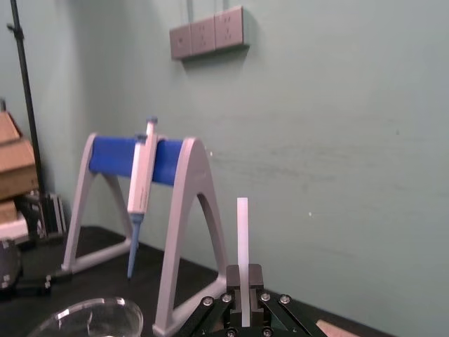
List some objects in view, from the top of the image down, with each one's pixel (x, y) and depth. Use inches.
- electrical outlet: [229, 25], 27.5 in
- electrical outlet: [203, 36], 29.6 in
- electrical outlet: [180, 36], 31.5 in
- white and blue pipette: [144, 158], 16.1 in
- white blue pipette stand: [129, 166], 18.7 in
- cardboard box: [17, 168], 58.4 in
- cardboard box: [8, 209], 57.6 in
- clear glass dish: [114, 316], 10.9 in

